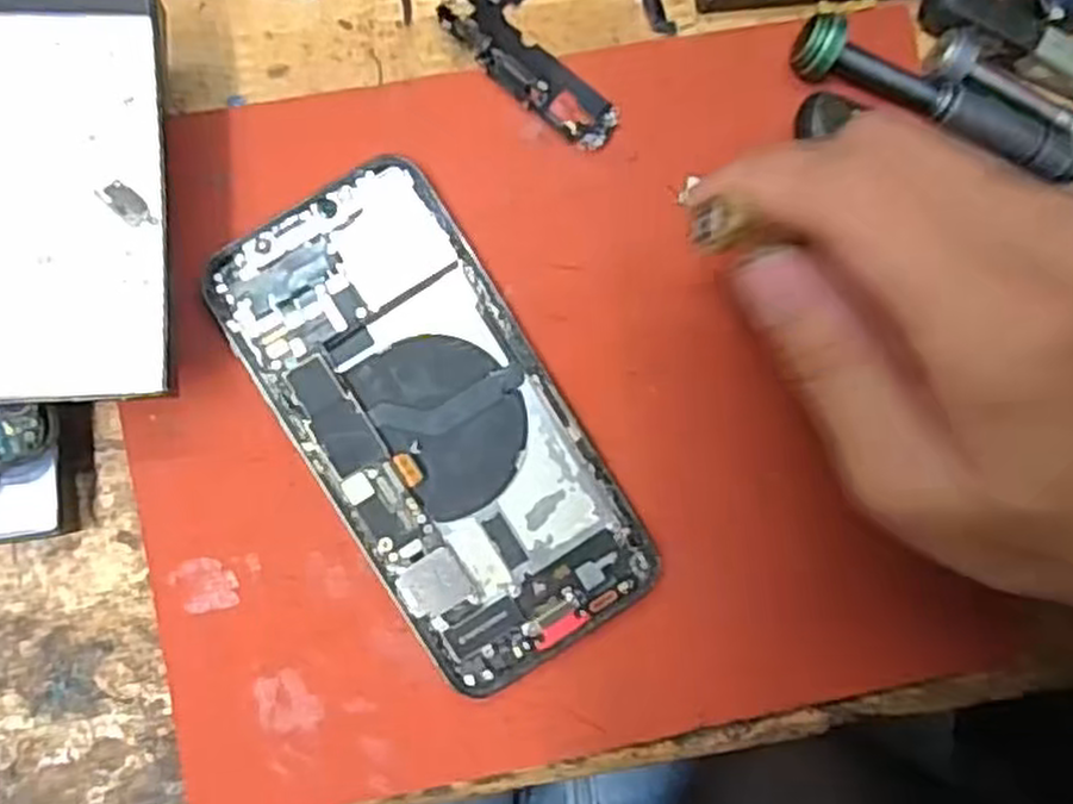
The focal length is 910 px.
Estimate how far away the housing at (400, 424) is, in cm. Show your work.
Endpoints: (293, 207), (576, 642)
True size ≈ 15.0 cm
Size in the image = √((576 − 293)² + (642 − 207)²) = 519 px
Depth = focal length × true size / size in the image = 910 × 15.0 / 519 = 26.3 cm
